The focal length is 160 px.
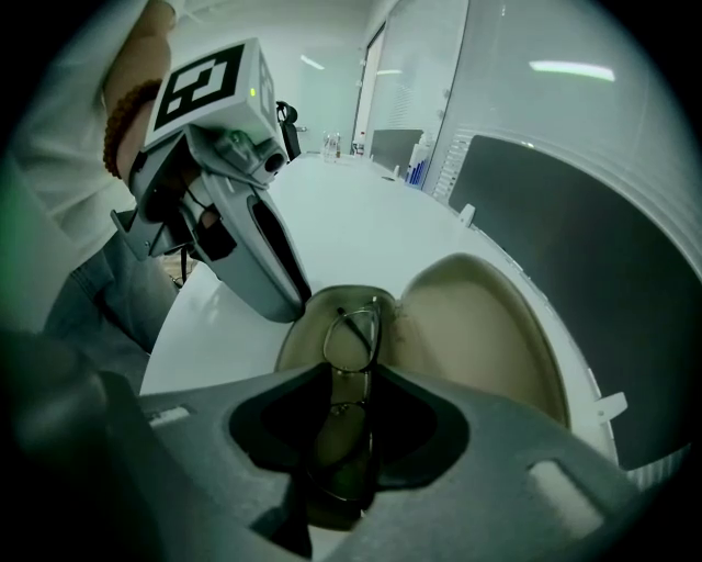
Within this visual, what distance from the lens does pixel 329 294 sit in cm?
13.6

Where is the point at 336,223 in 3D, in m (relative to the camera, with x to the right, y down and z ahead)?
(-0.030, -0.108, 0.301)

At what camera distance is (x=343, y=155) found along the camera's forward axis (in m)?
1.27

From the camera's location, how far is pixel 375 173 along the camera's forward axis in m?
0.75

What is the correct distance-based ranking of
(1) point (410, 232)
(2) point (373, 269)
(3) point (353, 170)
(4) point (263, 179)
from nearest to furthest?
(4) point (263, 179) → (2) point (373, 269) → (1) point (410, 232) → (3) point (353, 170)

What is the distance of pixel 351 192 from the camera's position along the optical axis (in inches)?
17.92

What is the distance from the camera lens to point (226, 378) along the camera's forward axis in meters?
0.11

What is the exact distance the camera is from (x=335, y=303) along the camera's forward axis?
0.451 feet

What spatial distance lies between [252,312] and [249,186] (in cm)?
11.5

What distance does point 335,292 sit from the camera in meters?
0.14

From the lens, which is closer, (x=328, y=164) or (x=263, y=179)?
(x=263, y=179)

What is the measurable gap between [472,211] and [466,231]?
2.68 inches

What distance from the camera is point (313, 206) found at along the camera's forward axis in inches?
13.56

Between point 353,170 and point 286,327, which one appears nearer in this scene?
point 286,327

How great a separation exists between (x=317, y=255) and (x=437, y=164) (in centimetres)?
67.8

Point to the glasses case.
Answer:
(483, 328)

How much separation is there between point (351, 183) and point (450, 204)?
351 mm

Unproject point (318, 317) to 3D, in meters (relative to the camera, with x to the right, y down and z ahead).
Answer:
(-0.027, 0.030, 0.132)
